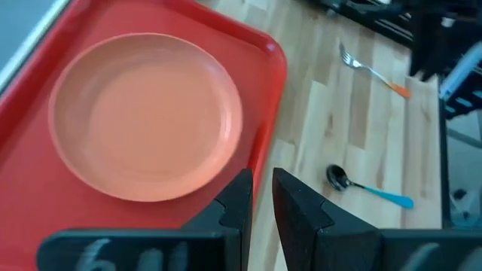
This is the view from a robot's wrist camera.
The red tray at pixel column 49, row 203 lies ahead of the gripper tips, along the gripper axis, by 0.16 m.
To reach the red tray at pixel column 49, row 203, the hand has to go left.
